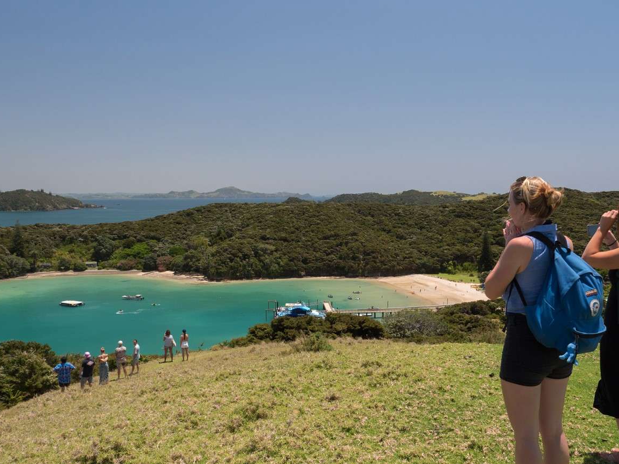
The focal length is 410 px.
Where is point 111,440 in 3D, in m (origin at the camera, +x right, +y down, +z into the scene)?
(-2.51, 2.65, 5.21)

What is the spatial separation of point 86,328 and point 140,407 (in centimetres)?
3288

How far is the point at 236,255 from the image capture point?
187ft

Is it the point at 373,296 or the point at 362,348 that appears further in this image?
the point at 373,296

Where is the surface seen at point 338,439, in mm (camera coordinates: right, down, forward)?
(328, 2348, 4535)

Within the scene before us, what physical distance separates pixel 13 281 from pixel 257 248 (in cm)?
3148

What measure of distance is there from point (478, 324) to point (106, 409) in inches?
736

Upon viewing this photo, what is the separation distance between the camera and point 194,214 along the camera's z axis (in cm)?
7981

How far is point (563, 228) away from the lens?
56.2 m

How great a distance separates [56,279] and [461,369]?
62184mm

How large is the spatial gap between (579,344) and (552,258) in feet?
1.66

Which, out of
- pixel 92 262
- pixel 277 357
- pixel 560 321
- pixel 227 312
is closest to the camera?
pixel 560 321

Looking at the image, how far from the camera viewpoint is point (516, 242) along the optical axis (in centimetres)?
231

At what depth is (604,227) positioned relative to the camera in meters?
3.08

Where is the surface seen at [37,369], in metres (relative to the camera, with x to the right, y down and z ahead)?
(-8.65, 4.41, 13.37)

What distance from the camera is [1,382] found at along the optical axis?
41.2 feet

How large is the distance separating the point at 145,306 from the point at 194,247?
22659 mm

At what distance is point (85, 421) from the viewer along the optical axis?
663 centimetres

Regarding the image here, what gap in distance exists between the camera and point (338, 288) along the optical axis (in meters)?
48.6

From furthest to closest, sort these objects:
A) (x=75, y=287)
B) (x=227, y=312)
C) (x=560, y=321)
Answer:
(x=75, y=287)
(x=227, y=312)
(x=560, y=321)

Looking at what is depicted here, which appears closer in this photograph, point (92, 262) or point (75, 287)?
point (75, 287)

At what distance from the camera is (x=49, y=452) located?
5.46 metres

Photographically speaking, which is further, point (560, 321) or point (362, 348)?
point (362, 348)
